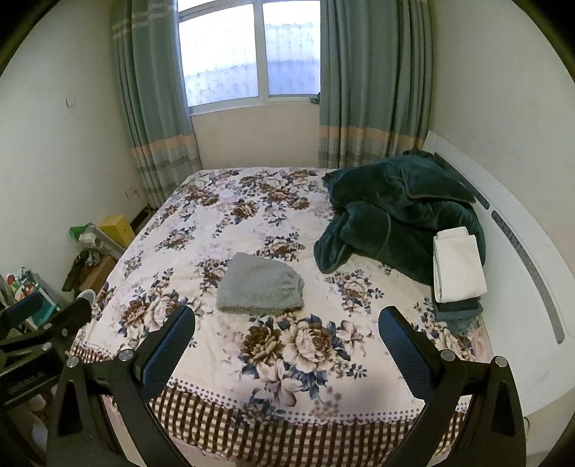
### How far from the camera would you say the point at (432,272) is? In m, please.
The camera is 0.785 metres from the point at (432,272).

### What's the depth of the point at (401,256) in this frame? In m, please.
The point at (401,256) sits about 0.826 metres away.

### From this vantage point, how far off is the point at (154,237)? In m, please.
1.096 metres from the camera.

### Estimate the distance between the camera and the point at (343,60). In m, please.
About 1.085 metres.

